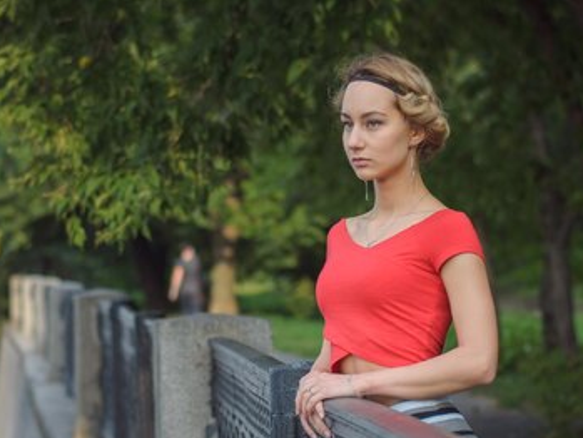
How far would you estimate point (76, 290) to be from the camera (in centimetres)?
1560

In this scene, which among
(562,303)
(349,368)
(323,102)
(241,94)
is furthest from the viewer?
(562,303)

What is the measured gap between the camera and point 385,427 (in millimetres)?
3074

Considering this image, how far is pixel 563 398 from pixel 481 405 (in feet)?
9.96

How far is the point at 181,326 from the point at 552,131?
47.0ft

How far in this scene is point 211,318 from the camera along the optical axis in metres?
6.36

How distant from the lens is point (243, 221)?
102 feet

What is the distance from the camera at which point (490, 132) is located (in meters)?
18.7

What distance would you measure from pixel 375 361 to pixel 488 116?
15.6m

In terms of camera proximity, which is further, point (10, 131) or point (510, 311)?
point (510, 311)

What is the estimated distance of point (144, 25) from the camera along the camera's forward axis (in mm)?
10326

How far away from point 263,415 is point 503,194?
14861mm

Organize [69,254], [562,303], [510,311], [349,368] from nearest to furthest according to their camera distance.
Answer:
1. [349,368]
2. [562,303]
3. [69,254]
4. [510,311]

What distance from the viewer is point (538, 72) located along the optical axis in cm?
1447

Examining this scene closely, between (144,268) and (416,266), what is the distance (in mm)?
28986

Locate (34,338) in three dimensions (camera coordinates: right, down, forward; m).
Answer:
(-3.43, 1.59, 22.08)

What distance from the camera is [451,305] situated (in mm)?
3697

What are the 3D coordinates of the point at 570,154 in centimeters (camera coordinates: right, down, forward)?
(320, -74, 1917)

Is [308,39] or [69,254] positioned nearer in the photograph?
[308,39]

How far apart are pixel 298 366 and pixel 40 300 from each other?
16.2 metres

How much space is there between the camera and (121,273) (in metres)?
36.3

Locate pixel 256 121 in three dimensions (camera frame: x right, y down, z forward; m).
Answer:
(-0.21, -0.59, 10.06)

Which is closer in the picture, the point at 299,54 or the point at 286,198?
the point at 299,54
